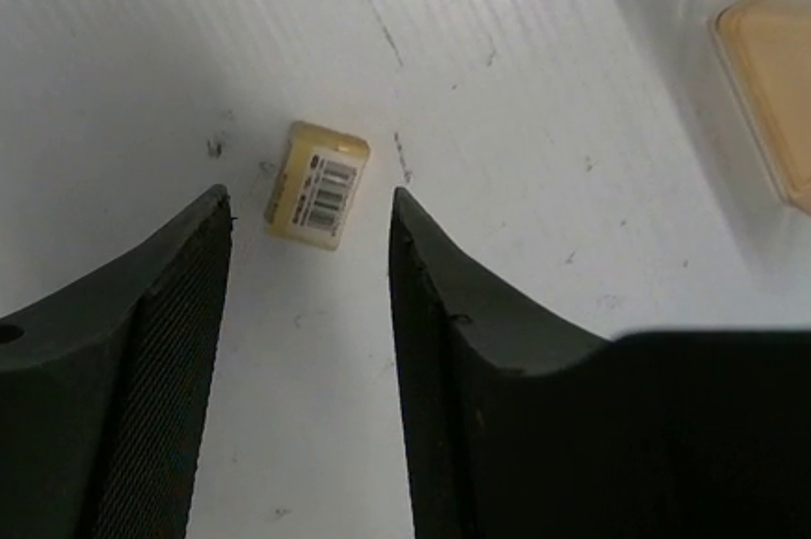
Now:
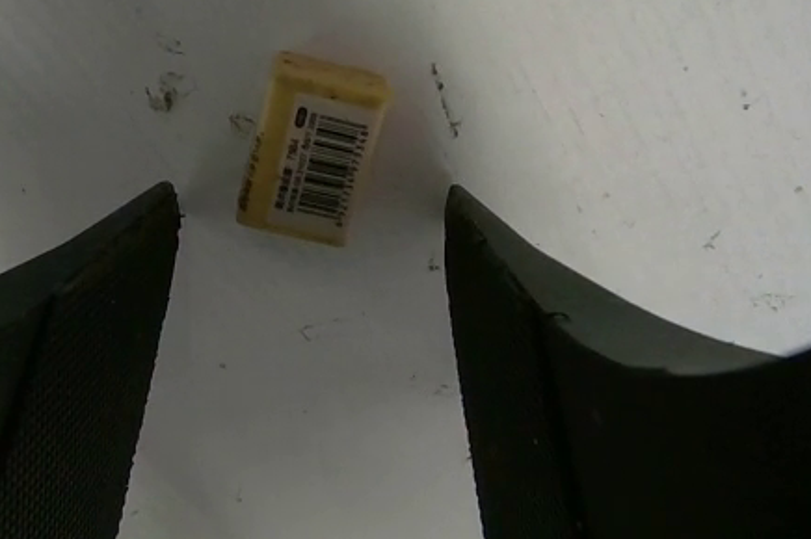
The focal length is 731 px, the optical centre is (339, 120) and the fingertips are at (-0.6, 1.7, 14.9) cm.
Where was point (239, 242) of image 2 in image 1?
[264, 248]
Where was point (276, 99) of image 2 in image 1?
[298, 149]
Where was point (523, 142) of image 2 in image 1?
[451, 185]
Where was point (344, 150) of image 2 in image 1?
[341, 184]
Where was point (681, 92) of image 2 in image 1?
[550, 156]
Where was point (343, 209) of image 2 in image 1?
[337, 224]
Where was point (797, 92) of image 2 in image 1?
[619, 160]
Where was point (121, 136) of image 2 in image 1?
[183, 173]
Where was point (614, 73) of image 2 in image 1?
[509, 143]
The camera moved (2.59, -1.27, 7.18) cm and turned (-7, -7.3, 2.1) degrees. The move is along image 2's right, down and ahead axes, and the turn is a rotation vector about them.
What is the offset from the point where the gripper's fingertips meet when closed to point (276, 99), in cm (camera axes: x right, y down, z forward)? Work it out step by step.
Same point in image 1: (298, 149)
Lens distortion: small
Without the rotation = (298, 149) rotated by (7, 7.3, -2.1) degrees = (391, 59)
Shift in x = 391 − 276 = 115 px
Pixels from centre = 391 − 339 = 52 px
Depth = (focal length × move right − pixels from centre × move ahead) / shift = (731 × 2.59 − 52 × 7.18) / 115 = (1893.29 − 373.36) / 115 = 1519.93 / 115 = 13.2 cm
Right of the camera = (x − centre x) × depth / focal length = (276 − 339) × 13.2 / 731 = -1.1 cm
Down from the camera = (y − centre y) × depth / focal length = (99 − 120) × 13.2 / 731 = -0.4 cm
Offset = (right, down, depth) − fingertips = (-1.1, -0.4, 13.2) − (-0.6, 1.7, 14.9) = (-0.5, -2.1, -1.7) cm
Would closing now pinch that exact spot? no
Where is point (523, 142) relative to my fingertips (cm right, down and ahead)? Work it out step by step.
Same point in image 1: (451, 185)
Lens distortion: small
Without the rotation = (451, 185) rotated by (7, 7.3, -2.1) degrees = (549, 90)
Shift in y = 90 − 142 = -52 px
Pixels from centre = 90 − 120 = -30 px
Depth = (focal length × move down − pixels from centre × move ahead) / shift = (731 × (-1.27) − (-30) × 7.18) / (-52) = (-928.37 − (-215.4)) / (-52) = -712.97 / (-52) = 13.7 cm
Right of the camera = (x − centre x) × depth / focal length = (523 − 339) × 13.7 / 731 = 3.4 cm
Down from the camera = (y − centre y) × depth / focal length = (142 − 120) × 13.7 / 731 = 0.4 cm
Offset = (right, down, depth) − fingertips = (3.4, 0.4, 13.7) − (-0.6, 1.7, 14.9) = (4.0, -1.3, -1.2) cm
Would closing now pinch that exact spot? maybe
